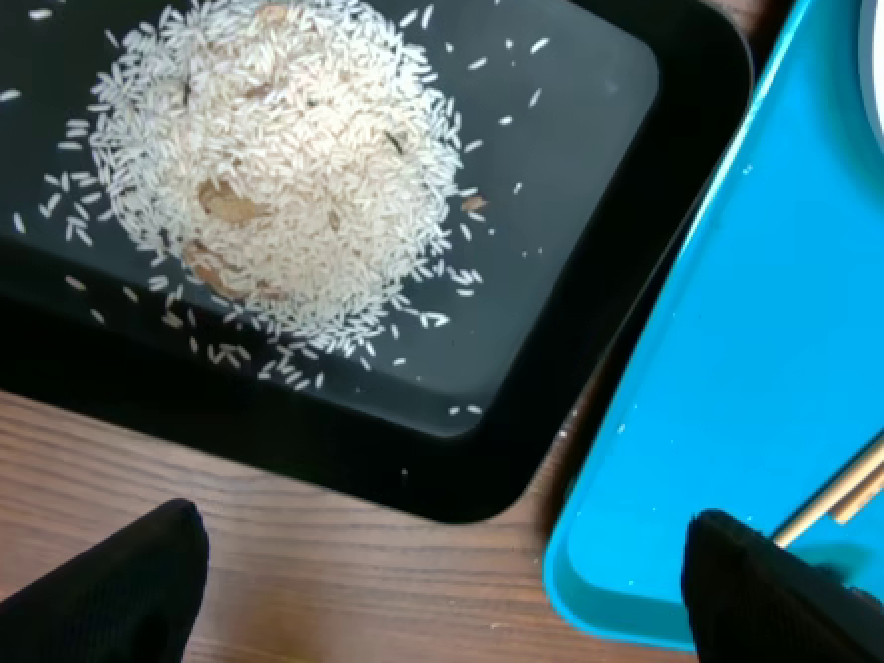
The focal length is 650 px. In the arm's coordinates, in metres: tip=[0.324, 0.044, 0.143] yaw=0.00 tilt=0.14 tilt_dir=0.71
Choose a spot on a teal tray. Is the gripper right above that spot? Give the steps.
Teal tray: at (829, 301)
Where the gripper would land: (404, 255)
Gap right in the picture ≈ 0.169 m
Gap up in the picture ≈ -0.024 m
Picture right, in the arm's axes = (cos(yaw), sin(yaw)) = (cos(0.00), sin(0.00)) = (1.000, 0.000)
Picture up, in the arm's axes = (-sin(yaw), cos(yaw)) = (0.000, 1.000)
Move = gap right · picture right + gap up · picture up = 0.169 · (1.000, 0.000) + (-0.024) · (0.000, 1.000) = (0.169, -0.024) m
New position = tip + move = (0.324, 0.044) + (0.169, -0.024) = (0.493, 0.020) m
Length of the move = √(0.169² + (-0.024)²) = 0.171 m
Lined up (within 0.02 m)? 0.171 ≥ 0.02, so no
